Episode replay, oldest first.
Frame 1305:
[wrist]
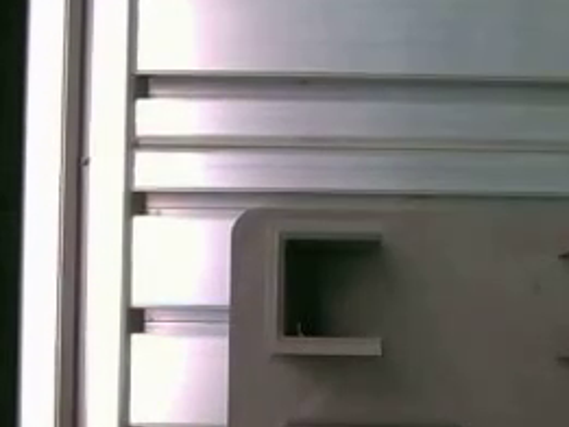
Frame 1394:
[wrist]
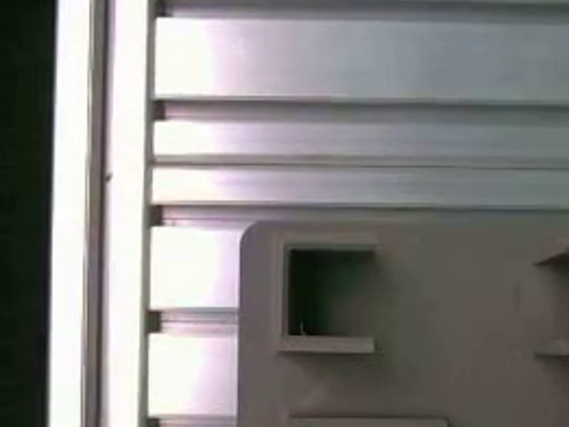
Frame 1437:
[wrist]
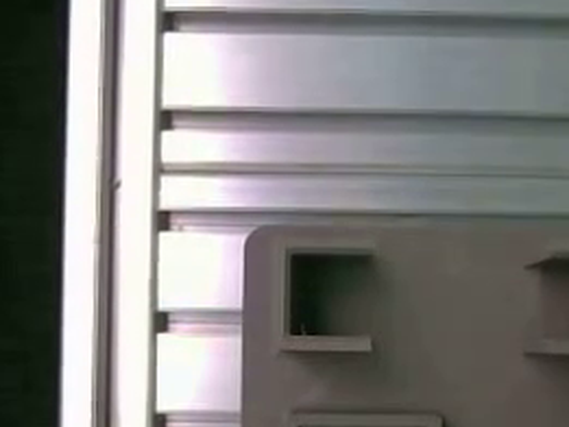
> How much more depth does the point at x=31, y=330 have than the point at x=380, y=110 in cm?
84.8
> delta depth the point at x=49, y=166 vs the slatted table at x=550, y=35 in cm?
87.5
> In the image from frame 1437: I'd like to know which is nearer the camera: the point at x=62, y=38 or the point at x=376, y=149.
point at x=376, y=149
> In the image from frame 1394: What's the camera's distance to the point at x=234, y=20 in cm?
34.1
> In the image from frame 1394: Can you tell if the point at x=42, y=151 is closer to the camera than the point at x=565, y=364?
No
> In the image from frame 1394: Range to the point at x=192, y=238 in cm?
32.9
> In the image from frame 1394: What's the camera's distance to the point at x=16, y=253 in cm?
119.5
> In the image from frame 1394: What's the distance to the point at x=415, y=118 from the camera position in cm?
33.3
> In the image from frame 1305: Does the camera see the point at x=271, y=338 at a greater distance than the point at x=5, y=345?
No
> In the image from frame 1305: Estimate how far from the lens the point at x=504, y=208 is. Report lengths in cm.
29.5
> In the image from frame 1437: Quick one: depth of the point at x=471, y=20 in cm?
35.3
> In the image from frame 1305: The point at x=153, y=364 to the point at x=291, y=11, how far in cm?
13.0
